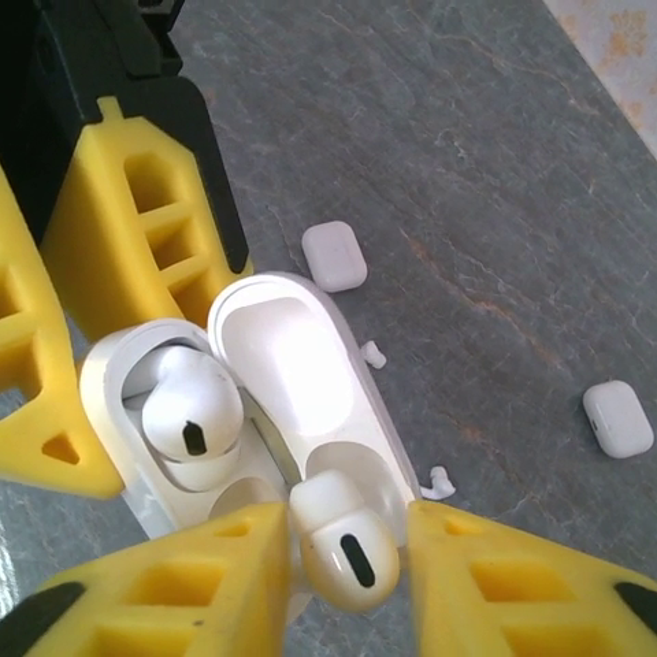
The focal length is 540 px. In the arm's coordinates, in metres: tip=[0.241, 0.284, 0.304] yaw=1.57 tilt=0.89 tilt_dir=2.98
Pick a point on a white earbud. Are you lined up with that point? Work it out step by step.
White earbud: pixel (346, 544)
Where the gripper would land, going straight down: (347, 525)
Gap right in the picture ≈ -0.001 m
Gap up in the picture ≈ -0.003 m
Picture right, in the arm's axes = (cos(yaw), sin(yaw)) = (cos(1.57), sin(1.57)) = (0.001, 1.000)
Picture up, in the arm's axes = (-sin(yaw), cos(yaw)) = (-1.000, 0.001)
Move = gap right * picture right + gap up * picture up = -0.001 * (0.001, 1.000) + (-0.003) * (-1.000, 0.001) = (0.003, -0.001) m
New position = tip + move = (0.241, 0.284) + (0.003, -0.001) = (0.244, 0.283) m
Length of the move = sqrt(0.003^2 + (-0.001)^2) = 0.003 m
Lined up (within 0.02 m)? 0.003 < 0.02, so yes
